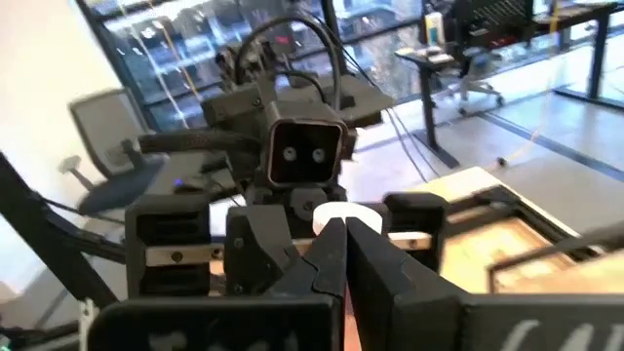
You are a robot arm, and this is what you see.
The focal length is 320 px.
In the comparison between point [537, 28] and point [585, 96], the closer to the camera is point [537, 28].
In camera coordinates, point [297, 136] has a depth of 19 cm.
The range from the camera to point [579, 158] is 196 cm.
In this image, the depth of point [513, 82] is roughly 327 cm.
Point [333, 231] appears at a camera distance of 9 cm.
